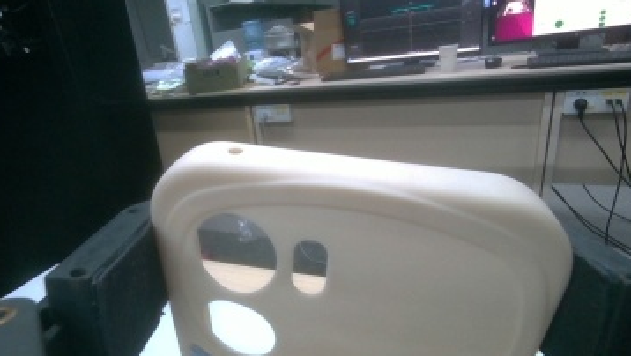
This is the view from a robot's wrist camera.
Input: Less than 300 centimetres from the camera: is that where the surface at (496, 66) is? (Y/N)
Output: Y
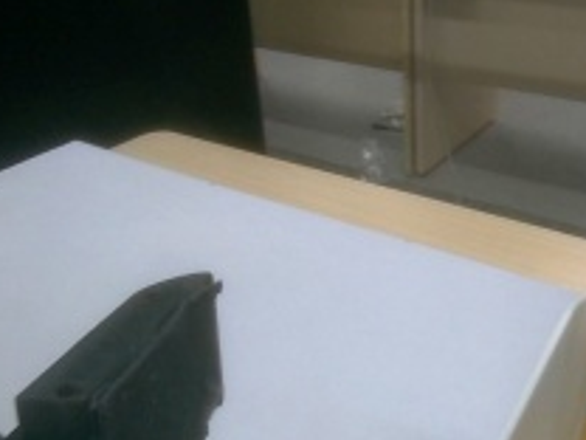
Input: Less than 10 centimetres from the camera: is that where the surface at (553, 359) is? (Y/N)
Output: N
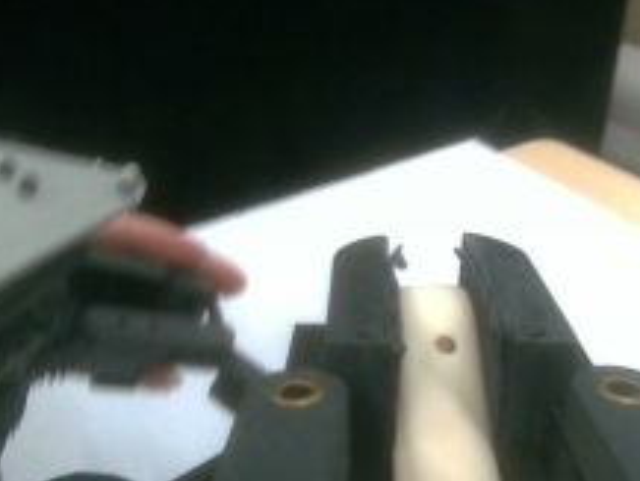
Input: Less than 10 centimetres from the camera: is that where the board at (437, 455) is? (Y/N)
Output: Y
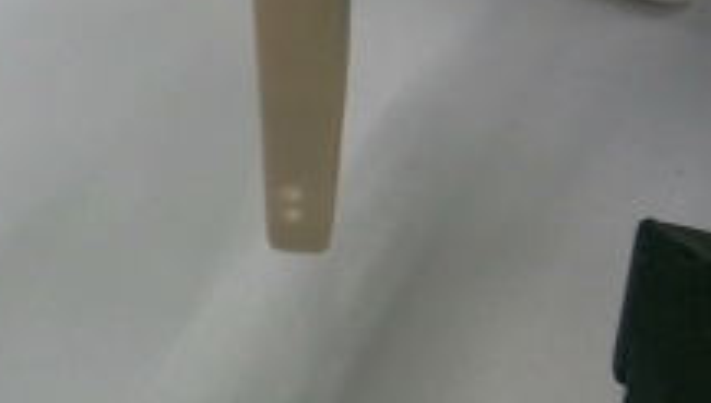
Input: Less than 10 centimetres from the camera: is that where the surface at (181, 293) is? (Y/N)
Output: N
